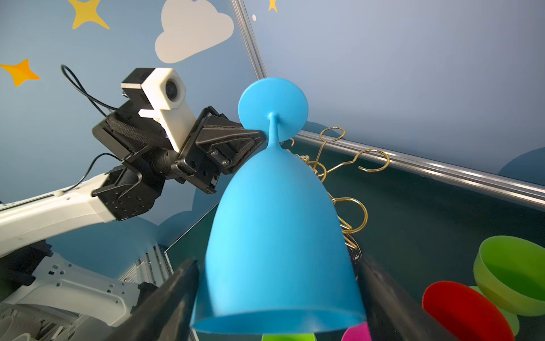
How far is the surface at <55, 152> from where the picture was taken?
That's 53.7 centimetres.
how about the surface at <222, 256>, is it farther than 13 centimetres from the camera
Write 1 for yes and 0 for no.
0
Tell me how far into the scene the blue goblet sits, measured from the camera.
About 7.4 centimetres.
